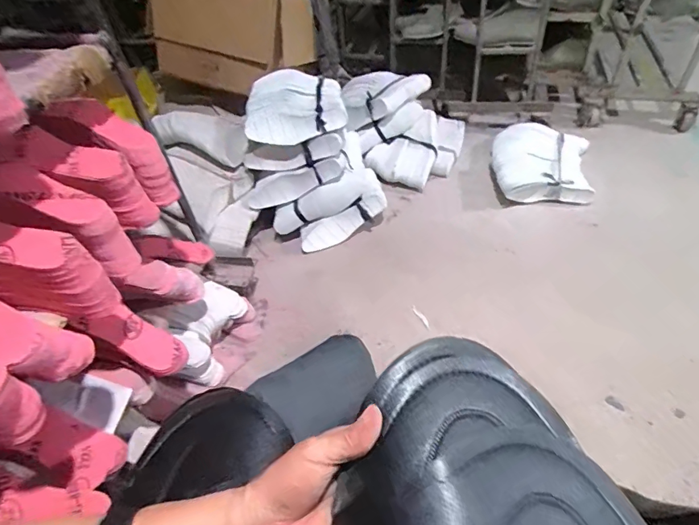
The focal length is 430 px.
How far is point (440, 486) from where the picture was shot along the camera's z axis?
254mm

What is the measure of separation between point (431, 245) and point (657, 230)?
74.6 cm

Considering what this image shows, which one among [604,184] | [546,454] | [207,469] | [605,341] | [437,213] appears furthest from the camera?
[604,184]

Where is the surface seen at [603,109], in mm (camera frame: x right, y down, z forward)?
(1025, -618, 1696)

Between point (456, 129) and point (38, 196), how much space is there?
1.284 meters

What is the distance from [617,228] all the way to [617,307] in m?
0.362

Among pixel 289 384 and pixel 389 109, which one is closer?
pixel 289 384

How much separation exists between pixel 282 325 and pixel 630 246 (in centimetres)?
102.7

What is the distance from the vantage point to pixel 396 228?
1.329 m

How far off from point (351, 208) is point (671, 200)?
1.177m

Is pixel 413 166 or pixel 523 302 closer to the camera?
pixel 523 302

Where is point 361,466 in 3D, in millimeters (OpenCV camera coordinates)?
(9, 145, 304)

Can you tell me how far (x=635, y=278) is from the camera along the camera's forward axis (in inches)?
44.20

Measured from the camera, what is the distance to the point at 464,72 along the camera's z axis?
5.859ft

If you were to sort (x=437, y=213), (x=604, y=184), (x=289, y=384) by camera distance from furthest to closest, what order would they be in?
(x=604, y=184) > (x=437, y=213) > (x=289, y=384)

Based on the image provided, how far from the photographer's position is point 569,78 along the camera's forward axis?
1769 mm

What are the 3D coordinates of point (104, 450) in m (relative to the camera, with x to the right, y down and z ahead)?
(-0.380, 0.293, 0.682)

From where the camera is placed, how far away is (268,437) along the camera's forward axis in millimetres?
413

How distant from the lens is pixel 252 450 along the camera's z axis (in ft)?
1.344

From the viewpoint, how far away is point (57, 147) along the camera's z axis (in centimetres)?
67.3

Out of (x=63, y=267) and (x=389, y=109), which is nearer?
(x=63, y=267)

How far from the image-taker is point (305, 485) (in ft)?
0.973

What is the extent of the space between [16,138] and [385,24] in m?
1.584
